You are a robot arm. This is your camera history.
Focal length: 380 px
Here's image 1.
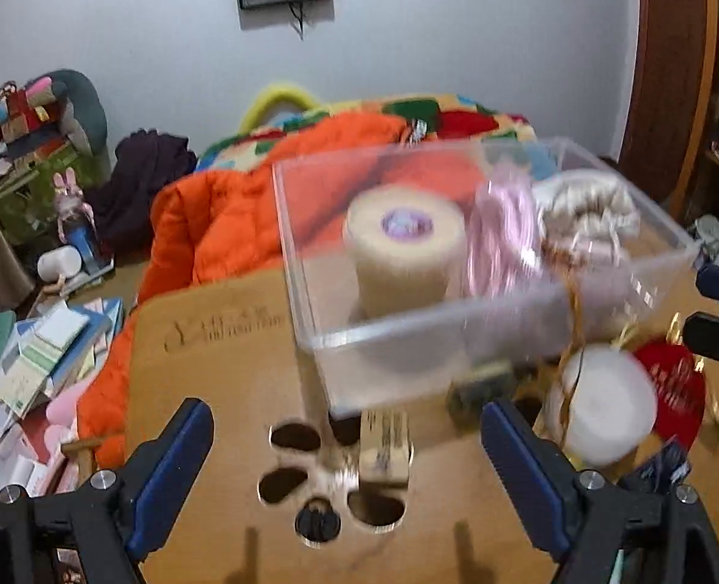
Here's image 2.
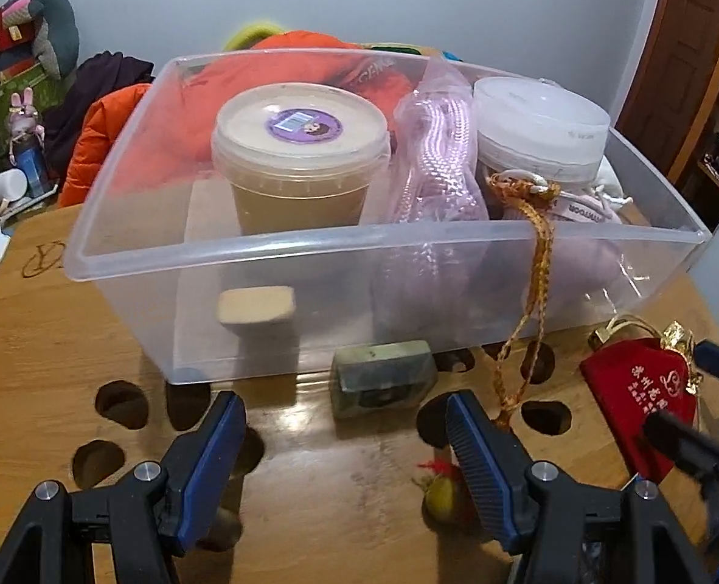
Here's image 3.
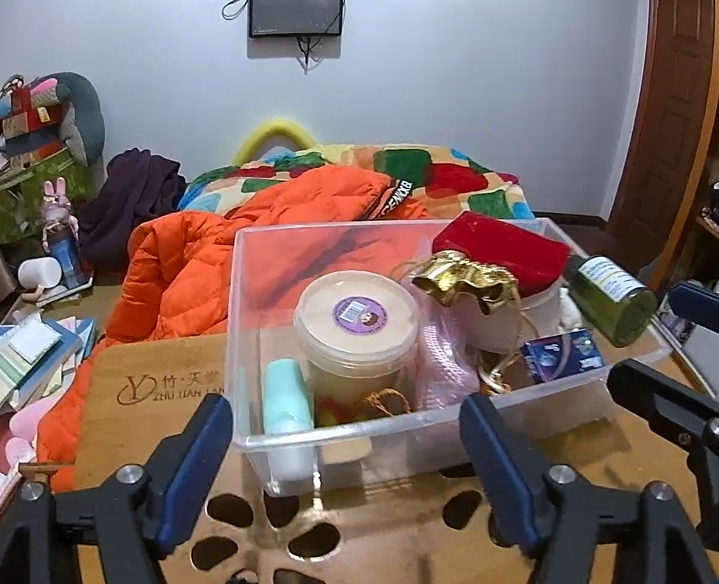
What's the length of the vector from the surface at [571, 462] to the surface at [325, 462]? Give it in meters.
0.17
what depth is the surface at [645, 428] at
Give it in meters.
0.22
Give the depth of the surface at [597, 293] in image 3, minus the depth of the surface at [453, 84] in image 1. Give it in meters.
-1.46
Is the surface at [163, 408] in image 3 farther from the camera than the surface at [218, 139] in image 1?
No.
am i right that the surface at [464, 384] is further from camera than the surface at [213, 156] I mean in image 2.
Yes.
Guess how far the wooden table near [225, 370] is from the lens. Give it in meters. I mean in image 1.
0.21
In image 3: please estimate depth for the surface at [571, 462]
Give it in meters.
0.20
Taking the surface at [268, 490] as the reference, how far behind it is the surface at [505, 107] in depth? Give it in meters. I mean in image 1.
1.62
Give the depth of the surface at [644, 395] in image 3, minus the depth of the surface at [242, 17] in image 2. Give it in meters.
-1.13
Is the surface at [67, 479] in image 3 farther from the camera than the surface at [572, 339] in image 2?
Yes.
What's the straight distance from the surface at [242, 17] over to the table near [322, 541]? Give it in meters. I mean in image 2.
1.76
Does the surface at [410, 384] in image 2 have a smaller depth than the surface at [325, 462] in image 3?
Yes.
